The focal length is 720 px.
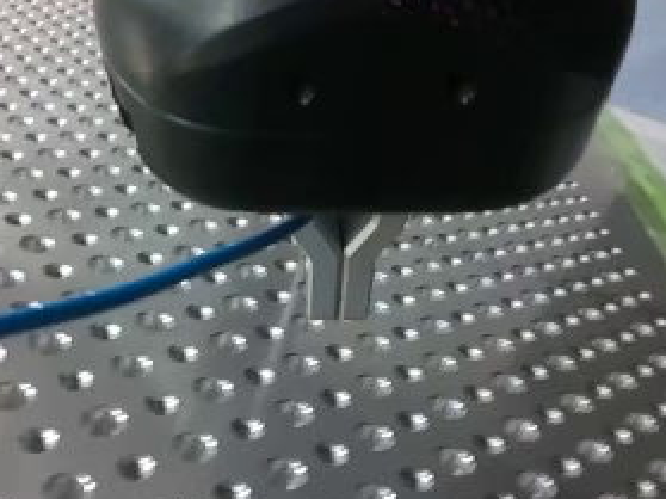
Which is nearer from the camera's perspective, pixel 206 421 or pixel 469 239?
pixel 206 421

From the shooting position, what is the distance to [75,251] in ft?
0.67

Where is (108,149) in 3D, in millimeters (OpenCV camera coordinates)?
(-85, -38, 271)

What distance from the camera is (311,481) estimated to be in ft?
0.51

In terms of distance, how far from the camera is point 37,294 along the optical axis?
18.2cm

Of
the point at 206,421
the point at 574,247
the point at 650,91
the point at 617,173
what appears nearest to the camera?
the point at 206,421

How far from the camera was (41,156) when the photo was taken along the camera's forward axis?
0.832 feet

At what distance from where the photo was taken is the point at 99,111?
0.30 meters

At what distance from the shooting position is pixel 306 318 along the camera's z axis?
21.0 cm

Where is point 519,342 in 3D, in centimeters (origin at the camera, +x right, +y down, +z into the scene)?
(5.9, 3.0, 23.5)

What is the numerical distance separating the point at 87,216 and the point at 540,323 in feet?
0.51

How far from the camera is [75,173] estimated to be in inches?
9.82

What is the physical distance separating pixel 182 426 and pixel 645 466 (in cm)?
12.3

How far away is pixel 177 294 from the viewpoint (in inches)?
7.90

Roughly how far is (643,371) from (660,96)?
0.59 meters

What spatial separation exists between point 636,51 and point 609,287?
0.63 metres

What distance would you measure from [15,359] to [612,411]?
16.3 cm

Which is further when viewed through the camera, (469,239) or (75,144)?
(469,239)

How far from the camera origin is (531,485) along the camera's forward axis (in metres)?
0.17

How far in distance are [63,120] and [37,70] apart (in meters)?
0.06

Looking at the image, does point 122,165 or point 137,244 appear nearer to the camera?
point 137,244

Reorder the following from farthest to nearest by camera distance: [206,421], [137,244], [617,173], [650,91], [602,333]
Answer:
[650,91]
[617,173]
[602,333]
[137,244]
[206,421]

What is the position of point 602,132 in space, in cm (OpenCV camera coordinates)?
(19.5, -8.5, 54.6)
